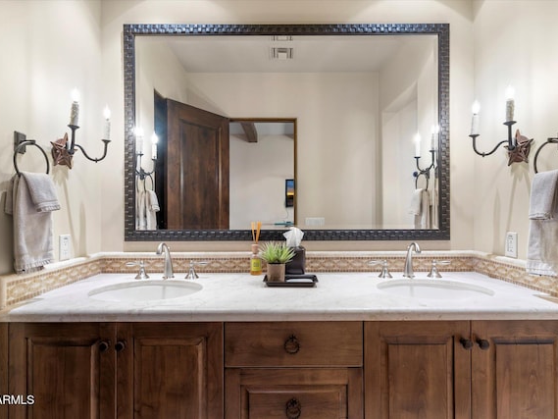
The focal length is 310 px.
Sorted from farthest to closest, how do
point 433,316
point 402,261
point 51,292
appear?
point 402,261
point 51,292
point 433,316

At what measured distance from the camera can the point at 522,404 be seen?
1099 mm

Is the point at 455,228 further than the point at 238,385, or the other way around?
the point at 455,228

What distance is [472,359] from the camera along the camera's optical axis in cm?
110

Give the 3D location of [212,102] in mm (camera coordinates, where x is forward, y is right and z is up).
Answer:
(1739, -380, 609)

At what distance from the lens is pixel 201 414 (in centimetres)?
110

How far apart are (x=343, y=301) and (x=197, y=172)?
3.55ft

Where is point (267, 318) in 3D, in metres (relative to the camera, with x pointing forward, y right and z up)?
(1.10, -0.04, -0.39)

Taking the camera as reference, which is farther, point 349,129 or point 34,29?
point 349,129

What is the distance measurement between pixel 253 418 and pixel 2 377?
91 cm

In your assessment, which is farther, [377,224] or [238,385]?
[377,224]

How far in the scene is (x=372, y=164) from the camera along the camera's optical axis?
68.8 inches

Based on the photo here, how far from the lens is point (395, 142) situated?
1.75 meters

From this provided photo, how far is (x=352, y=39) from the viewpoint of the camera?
173 cm

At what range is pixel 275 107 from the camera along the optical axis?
5.73ft

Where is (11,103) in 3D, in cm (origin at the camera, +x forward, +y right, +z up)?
(115, -101, 40)

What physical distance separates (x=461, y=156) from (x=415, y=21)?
81 centimetres

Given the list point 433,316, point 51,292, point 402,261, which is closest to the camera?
point 433,316

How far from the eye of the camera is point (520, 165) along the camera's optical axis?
56.4 inches

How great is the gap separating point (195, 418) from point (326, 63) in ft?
5.92

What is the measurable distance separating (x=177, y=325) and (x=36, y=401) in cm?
57

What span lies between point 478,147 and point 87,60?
2169mm

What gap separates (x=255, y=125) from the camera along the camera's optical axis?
1748 mm
